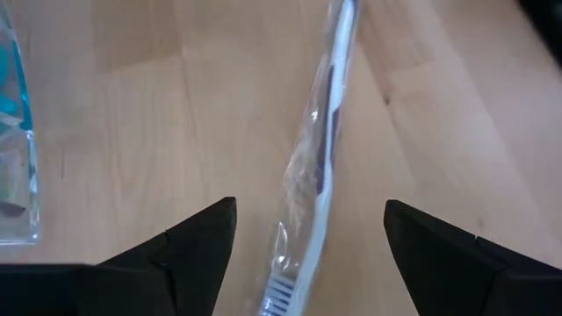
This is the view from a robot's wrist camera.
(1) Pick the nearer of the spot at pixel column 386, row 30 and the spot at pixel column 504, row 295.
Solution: the spot at pixel column 504, row 295
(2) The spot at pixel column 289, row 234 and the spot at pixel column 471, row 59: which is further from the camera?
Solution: the spot at pixel column 471, row 59
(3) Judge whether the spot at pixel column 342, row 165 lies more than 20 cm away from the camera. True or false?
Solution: false
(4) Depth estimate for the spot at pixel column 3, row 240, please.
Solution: 13.1 cm
